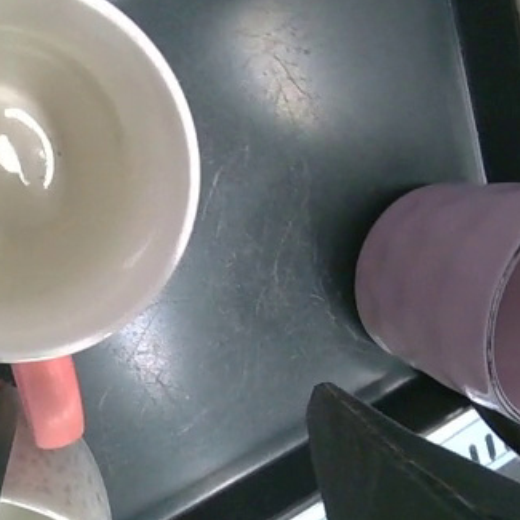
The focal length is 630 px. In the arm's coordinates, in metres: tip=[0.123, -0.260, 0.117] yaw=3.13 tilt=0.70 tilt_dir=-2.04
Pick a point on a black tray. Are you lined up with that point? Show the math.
Black tray: pixel (351, 63)
Going straight down, the gripper lands at: (70, 301)
Offset right in the image ≈ 0.121 m
Offset up in the image ≈ 0.093 m
Image right, in the arm's axes = (cos(yaw), sin(yaw)) = (cos(3.13), sin(3.13)) = (-1.000, 0.012)
Image up, in the arm's axes = (-sin(yaw), cos(yaw)) = (-0.012, -1.000)
Move = offset right * image right + offset up * image up = 0.121 * (-1.000, 0.012) + 0.093 * (-0.012, -1.000) = (-0.122, -0.092) m
Goal = tip + move = (0.123, -0.260) + (-0.122, -0.092) = (0.001, -0.352) m
Distance to move = sqrt((-0.122)^2 + (-0.092)^2) = 0.153 m
Lined up (within 0.02 m)? 0.153 >= 0.02, so no
